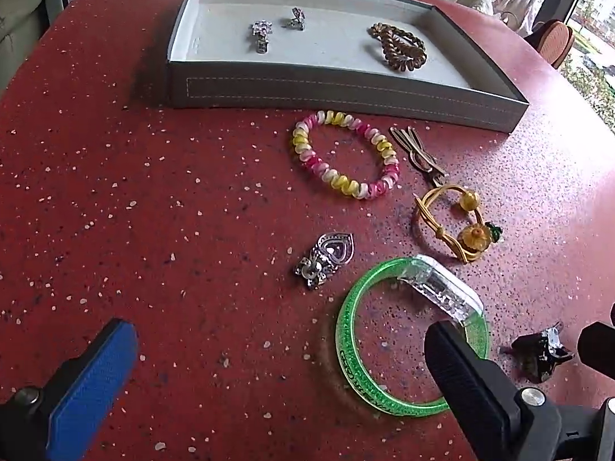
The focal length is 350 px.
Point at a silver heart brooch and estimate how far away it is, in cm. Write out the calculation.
Pixel: (324, 257)
Endpoints: (314, 244), (337, 269)
Apparent span = sqrt((337 - 314)^2 + (269 - 244)^2) = 34 px
Actual span ≈ 1.6 cm
Depth = focal length * actual span / apparent span = 350 * 1.6 / 34 = 16.5 cm
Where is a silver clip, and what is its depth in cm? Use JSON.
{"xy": [261, 35], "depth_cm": 27.0}
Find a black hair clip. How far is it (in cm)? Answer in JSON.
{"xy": [539, 350], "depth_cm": 13.5}
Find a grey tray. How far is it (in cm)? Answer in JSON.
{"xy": [333, 94], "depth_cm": 21.9}
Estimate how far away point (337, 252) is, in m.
0.16
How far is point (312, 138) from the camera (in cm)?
21.4
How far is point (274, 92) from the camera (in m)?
0.21
